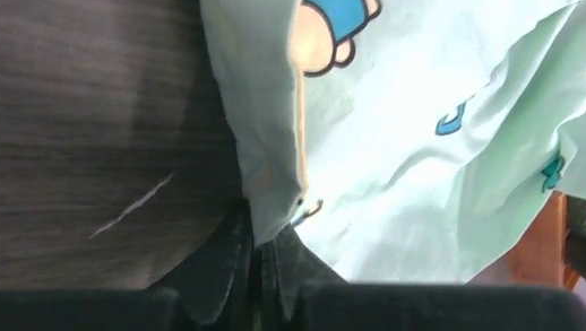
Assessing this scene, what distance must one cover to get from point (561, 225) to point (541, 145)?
76mm

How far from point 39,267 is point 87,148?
3.0 cm

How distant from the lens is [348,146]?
165 mm

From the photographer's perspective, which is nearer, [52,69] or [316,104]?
[52,69]

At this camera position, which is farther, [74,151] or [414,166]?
[414,166]

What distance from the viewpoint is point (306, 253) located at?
10.1cm

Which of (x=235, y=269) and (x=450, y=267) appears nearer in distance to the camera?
(x=235, y=269)

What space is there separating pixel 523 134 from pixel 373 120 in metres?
0.13

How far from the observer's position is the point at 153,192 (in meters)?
0.12

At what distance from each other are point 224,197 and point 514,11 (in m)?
0.15

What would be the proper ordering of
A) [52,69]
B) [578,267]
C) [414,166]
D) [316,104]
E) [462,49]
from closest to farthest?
[52,69] → [316,104] → [462,49] → [414,166] → [578,267]

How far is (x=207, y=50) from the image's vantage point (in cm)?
11.8

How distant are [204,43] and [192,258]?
52mm

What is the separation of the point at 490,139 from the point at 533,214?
4.8 cm

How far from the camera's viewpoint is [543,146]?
261 millimetres

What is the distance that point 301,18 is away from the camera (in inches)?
4.73

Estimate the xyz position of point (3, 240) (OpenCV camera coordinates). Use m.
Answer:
(-0.061, 0.016, 0.099)

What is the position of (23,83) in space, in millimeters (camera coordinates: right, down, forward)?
(-51, -16, 89)

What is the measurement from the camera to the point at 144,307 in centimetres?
3.3

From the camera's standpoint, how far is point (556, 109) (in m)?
0.26

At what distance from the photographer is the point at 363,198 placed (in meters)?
0.20

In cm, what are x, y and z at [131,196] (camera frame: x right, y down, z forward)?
(-4.0, 0.8, 11.9)

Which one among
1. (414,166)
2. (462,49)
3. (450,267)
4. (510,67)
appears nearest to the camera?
(462,49)
